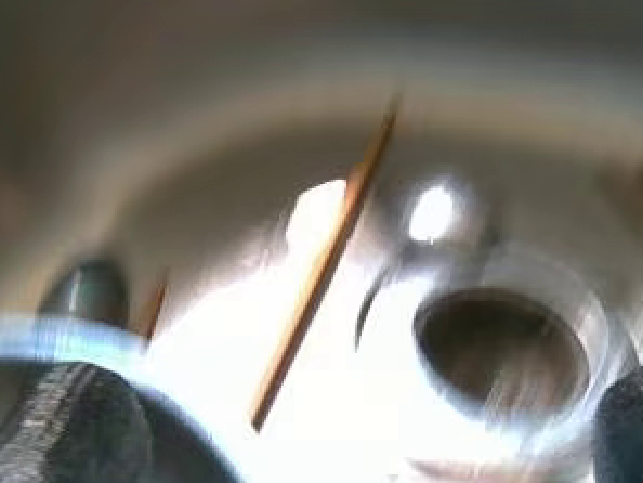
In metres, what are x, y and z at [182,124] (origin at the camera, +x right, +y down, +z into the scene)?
(-0.056, -0.047, 0.361)

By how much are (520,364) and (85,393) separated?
256 millimetres

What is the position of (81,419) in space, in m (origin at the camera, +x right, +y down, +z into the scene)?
(-0.024, 0.018, 0.085)

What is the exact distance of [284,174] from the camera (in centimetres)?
36.2

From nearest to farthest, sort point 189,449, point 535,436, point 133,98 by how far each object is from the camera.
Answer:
point 189,449 → point 535,436 → point 133,98

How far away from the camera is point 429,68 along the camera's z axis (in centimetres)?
37.6

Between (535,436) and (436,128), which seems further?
(436,128)

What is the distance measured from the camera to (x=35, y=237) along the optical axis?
0.330m

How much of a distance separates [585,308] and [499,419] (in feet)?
0.190

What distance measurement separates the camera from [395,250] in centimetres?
34.9

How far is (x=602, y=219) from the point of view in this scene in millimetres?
353

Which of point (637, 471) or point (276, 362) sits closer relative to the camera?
point (637, 471)

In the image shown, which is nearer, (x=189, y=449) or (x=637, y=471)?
(x=637, y=471)

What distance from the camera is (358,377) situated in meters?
0.318

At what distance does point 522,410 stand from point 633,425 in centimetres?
22.7

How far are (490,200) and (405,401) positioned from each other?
0.094 meters

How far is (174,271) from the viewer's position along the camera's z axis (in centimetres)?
33.8

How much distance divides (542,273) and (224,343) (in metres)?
0.126

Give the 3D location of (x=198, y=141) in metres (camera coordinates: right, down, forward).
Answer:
(-0.050, -0.040, 0.361)

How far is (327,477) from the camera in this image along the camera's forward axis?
11.45 inches

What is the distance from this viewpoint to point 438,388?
0.317m

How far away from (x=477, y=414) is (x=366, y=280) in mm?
67

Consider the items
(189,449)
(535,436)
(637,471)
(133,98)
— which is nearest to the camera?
(637,471)
